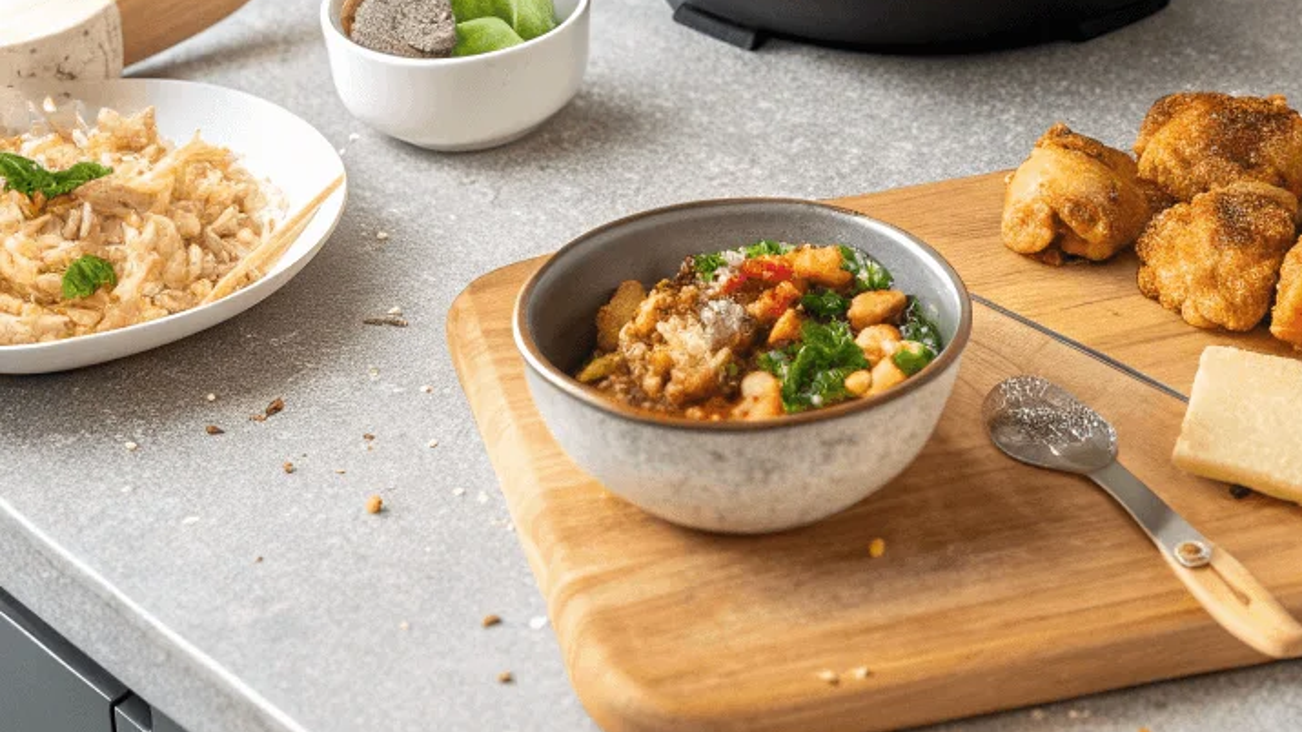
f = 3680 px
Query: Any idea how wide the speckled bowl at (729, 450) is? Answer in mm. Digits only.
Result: 138
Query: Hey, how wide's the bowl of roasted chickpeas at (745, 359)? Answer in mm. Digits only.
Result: 148
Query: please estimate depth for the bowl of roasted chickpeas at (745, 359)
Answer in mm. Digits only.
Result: 1253
